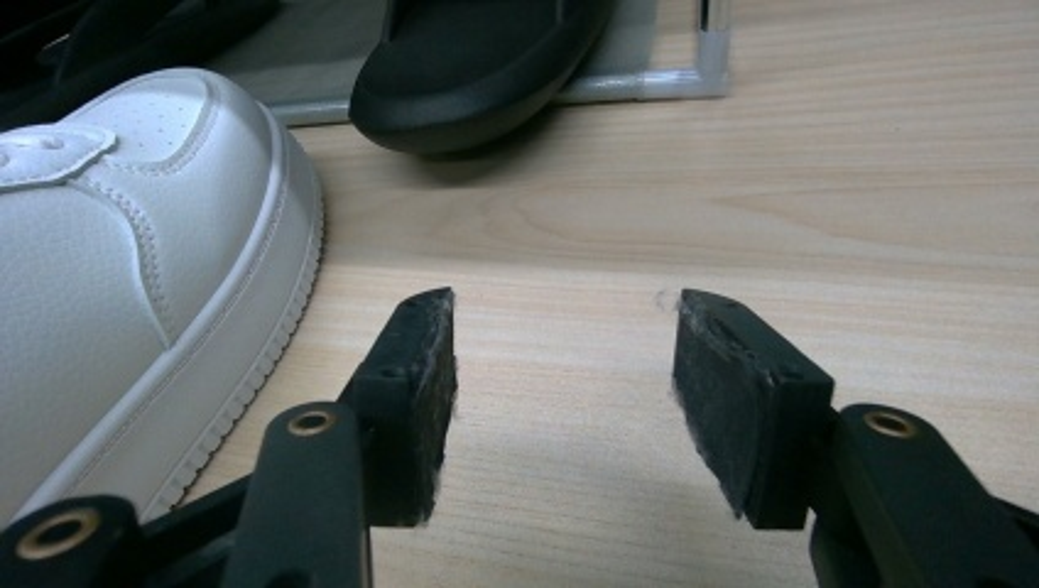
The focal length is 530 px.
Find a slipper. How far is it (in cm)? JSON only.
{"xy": [471, 64], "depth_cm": 19.4}
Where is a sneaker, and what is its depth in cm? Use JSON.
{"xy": [160, 189], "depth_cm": 14.7}
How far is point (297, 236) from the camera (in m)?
0.184
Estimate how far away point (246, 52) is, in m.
0.370
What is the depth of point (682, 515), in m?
0.114
